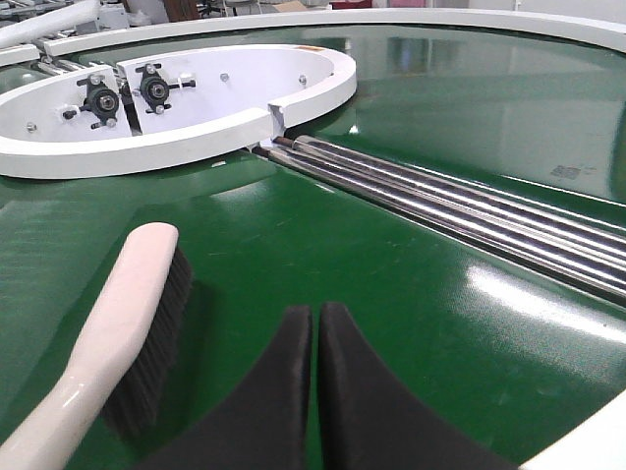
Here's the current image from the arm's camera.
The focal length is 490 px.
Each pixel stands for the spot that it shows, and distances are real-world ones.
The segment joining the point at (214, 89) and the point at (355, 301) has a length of 34.4 inches.
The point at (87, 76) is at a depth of 37.8 inches.
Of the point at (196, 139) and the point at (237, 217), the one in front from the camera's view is the point at (237, 217).
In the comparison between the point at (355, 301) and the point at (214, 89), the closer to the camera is the point at (355, 301).
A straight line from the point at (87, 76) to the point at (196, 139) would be 20.5 inches long.
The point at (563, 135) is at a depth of 23.1 inches.
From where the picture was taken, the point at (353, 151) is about 23.8 inches away.
